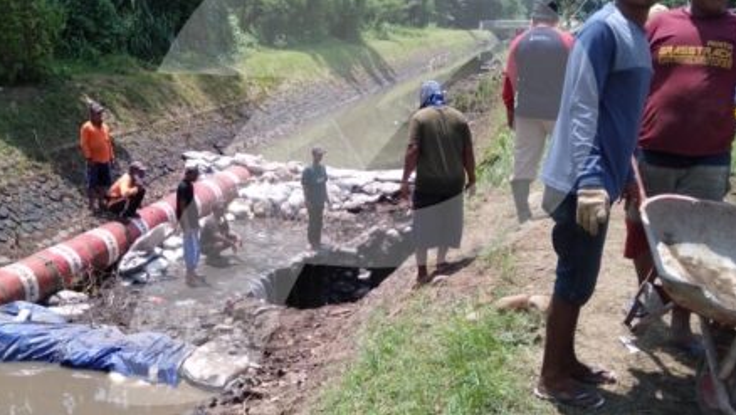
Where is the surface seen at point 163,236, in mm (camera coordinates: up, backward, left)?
(-358, -9993, 2552)

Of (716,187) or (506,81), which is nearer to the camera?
(716,187)

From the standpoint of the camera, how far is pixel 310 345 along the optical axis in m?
7.22

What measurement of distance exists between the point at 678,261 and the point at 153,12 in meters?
17.6

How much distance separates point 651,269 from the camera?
426cm

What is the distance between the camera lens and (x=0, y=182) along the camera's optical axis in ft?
34.6

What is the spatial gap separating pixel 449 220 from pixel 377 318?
37.7 inches

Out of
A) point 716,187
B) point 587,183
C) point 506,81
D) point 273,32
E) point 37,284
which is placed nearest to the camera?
point 587,183

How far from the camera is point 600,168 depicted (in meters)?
3.34

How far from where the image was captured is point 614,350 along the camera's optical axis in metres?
4.30

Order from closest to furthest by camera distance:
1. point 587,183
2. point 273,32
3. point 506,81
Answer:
point 587,183 < point 506,81 < point 273,32

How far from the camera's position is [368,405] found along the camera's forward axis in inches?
167

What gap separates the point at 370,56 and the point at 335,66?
256 cm

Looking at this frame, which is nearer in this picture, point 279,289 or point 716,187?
point 716,187

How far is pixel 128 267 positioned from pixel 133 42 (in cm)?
1004

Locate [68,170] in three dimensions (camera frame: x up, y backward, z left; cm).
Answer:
(55, -1189, 451)

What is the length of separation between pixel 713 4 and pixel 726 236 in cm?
109

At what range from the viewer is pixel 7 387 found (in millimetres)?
6948

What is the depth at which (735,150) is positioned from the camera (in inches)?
376

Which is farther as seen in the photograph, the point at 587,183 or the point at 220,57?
the point at 220,57

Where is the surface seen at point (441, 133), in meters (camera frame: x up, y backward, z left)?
(0.56, -6.24, -0.55)

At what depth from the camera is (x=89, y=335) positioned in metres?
7.35

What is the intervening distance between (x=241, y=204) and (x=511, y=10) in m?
4.60
